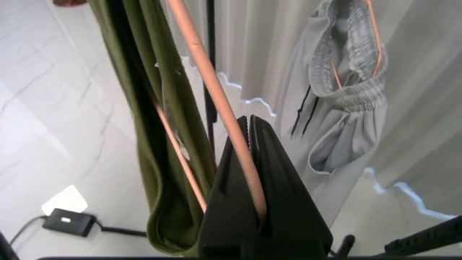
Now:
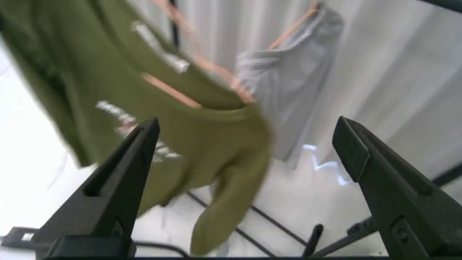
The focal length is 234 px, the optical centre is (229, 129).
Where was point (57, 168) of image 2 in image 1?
[92, 159]
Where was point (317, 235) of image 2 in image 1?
[348, 245]
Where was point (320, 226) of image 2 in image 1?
[351, 237]
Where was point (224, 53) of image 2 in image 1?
[257, 51]
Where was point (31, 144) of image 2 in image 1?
[71, 135]
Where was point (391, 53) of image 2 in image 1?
[448, 51]
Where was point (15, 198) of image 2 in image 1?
[56, 185]
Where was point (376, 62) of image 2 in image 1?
[427, 62]
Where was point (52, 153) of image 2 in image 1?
[89, 144]
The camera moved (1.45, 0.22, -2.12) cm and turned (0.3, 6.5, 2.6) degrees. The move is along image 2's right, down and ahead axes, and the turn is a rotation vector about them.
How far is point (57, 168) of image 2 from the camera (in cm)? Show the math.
In image 1: (92, 159)
Lens distortion: small
With the camera's turn undone = (92, 159) rotated by (-0.3, -6.5, -2.6) degrees = (55, 170)
Disparity in x = 55 - 57 = -2 px, too small to triangulate
Estimated depth ~ 125.8 cm
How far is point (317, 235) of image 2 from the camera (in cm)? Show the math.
In image 1: (348, 245)
Lens distortion: small
With the camera's turn undone = (348, 245) rotated by (-0.3, -6.5, -2.6) degrees = (321, 236)
Disparity in x = 321 - 317 = 4 px, too small to triangulate
Estimated depth ~ 113.2 cm
